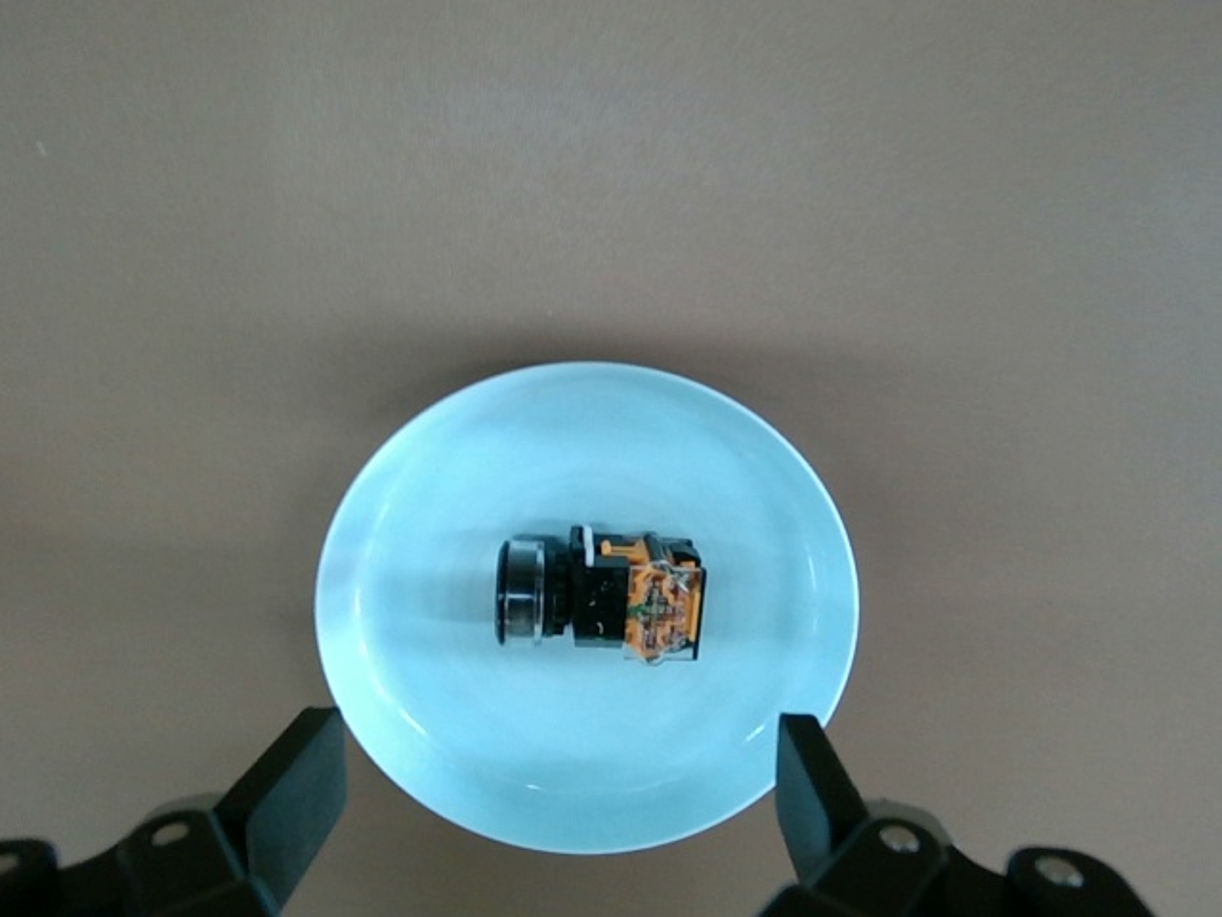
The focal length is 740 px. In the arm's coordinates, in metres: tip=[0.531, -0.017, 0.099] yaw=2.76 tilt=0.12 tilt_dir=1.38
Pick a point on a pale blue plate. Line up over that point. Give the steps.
Pale blue plate: pixel (558, 746)
Where the gripper would land: (573, 597)
Error right in the image: about -0.008 m
Error up in the image: about -0.076 m
Image right, in the arm's axes = (cos(yaw), sin(yaw)) = (cos(2.76), sin(2.76)) = (-0.928, 0.372)
Image up, in the arm's axes = (-sin(yaw), cos(yaw)) = (-0.372, -0.928)
Move = error right * image right + error up * image up = -0.008 * (-0.928, 0.372) + (-0.076) * (-0.372, -0.928) = (0.036, 0.068) m
Goal = tip + move = (0.531, -0.017) + (0.036, 0.068) = (0.567, 0.051) m
Length of the move = sqrt(0.036^2 + 0.068^2) = 0.077 m
Lined up before the move (within 0.02 m)? 0.077 >= 0.02, so no
